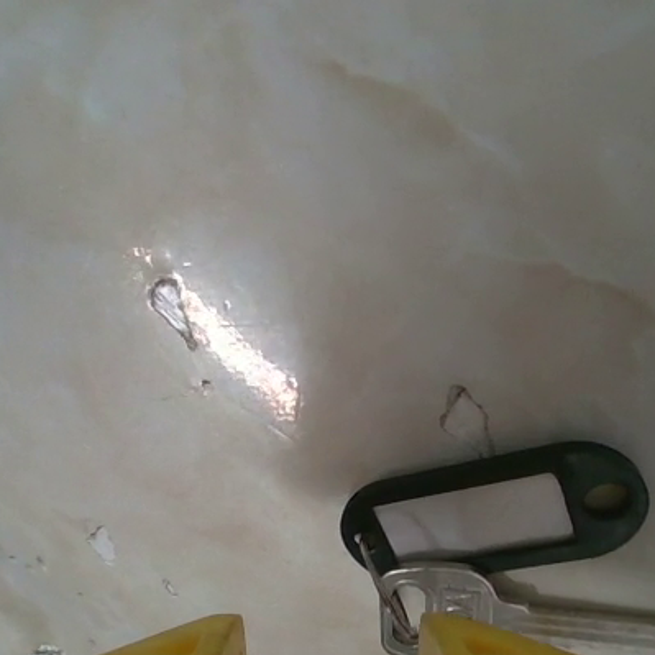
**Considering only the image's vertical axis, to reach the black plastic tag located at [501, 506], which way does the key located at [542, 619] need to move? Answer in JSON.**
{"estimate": "up"}

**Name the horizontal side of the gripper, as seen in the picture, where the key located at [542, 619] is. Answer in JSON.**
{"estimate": "right"}

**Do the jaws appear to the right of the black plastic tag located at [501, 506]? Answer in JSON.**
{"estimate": false}

